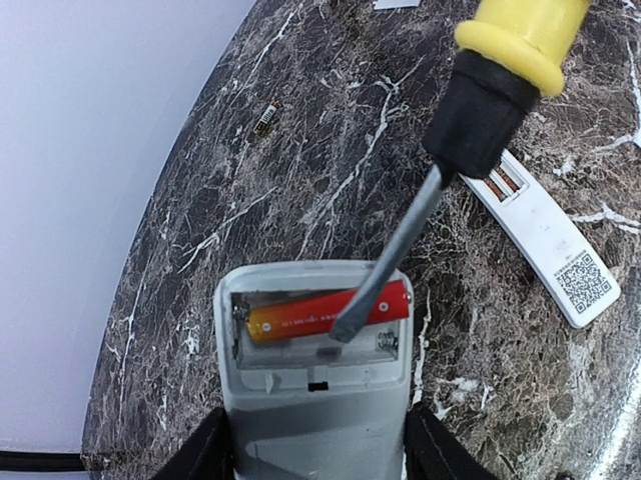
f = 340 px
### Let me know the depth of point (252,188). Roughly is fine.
36 centimetres or so.

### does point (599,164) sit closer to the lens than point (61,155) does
yep

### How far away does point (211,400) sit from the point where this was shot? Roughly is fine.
It's roughly 31 centimetres from the lens.

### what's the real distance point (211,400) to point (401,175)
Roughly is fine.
28 centimetres

